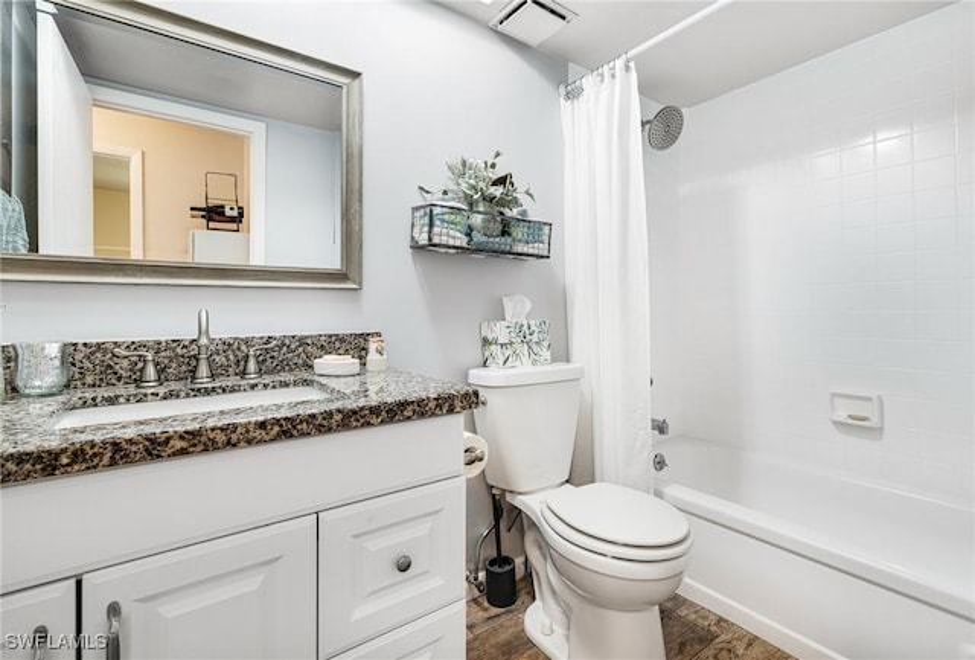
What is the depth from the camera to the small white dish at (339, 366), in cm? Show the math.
Edge pixels: (313, 365), (360, 365)
Actual size parallel to the image plane ≈ 13.0 cm
Size in the image = 360 − 313 = 47 px
Focal length ≈ 460 px
Depth = focal length × actual size / size in the image = 460 × 13.0 / 47 = 127.2 cm
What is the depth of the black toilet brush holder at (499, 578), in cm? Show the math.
Edge pixels: (501, 555), (501, 608)
Actual size parallel to the image plane ≈ 18.8 cm
Size in the image = 608 − 555 = 53 px
Depth = focal length × actual size / size in the image = 460 × 18.8 / 53 = 163.2 cm
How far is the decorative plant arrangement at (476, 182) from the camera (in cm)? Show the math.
Edge pixels: (417, 187), (535, 196)
Actual size parallel to the image plane ≈ 40.2 cm
Size in the image = √((535 − 417)² + (196 − 187)²) = 118 px
Depth = focal length × actual size / size in the image = 460 × 40.2 / 118 = 156.7 cm
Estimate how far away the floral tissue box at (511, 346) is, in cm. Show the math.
Edge pixels: (480, 343), (551, 343)
Actual size parallel to the image plane ≈ 25.8 cm
Size in the image = 551 − 480 = 71 px
Depth = focal length × actual size / size in the image = 460 × 25.8 / 71 = 167.2 cm
